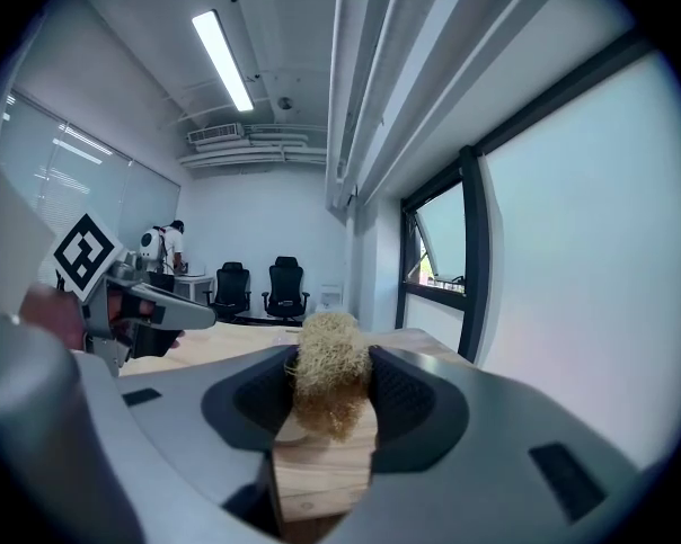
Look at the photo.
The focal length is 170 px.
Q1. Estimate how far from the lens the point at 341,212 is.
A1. about 2.74 m

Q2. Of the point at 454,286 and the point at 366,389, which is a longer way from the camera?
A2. the point at 454,286

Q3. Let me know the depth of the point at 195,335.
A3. about 0.59 m

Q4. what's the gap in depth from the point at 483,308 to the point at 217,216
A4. about 1.73 m

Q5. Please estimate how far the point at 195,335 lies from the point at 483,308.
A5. about 1.41 m

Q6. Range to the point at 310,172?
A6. about 2.66 m

